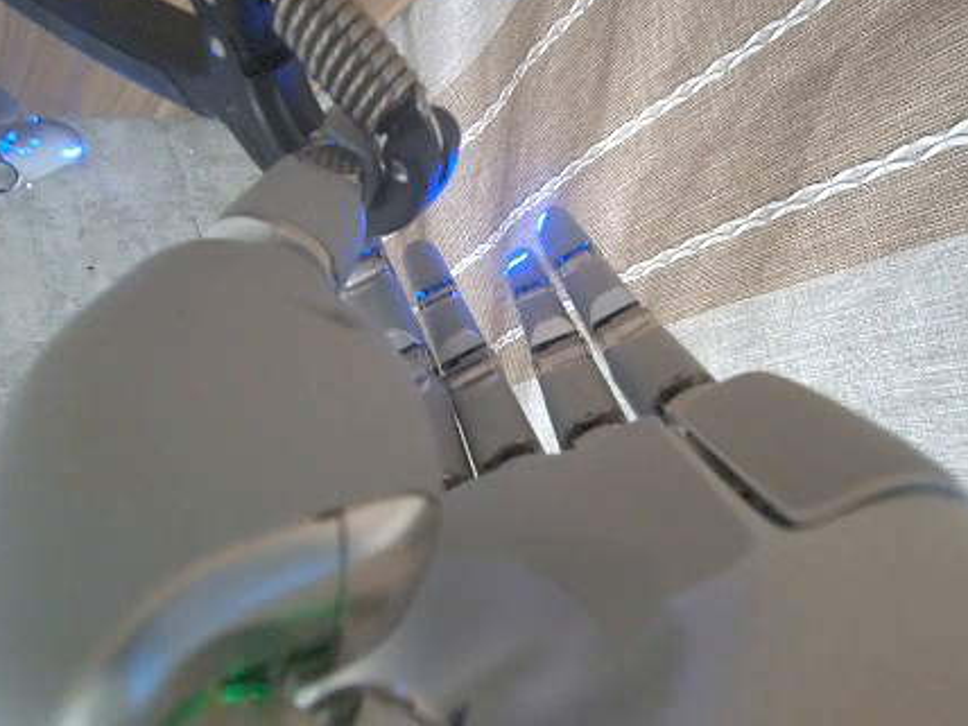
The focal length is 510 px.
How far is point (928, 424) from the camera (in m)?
0.338
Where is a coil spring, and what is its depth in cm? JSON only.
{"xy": [326, 28], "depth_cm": 9.9}
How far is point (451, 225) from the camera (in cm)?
61.4
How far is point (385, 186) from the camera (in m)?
0.111
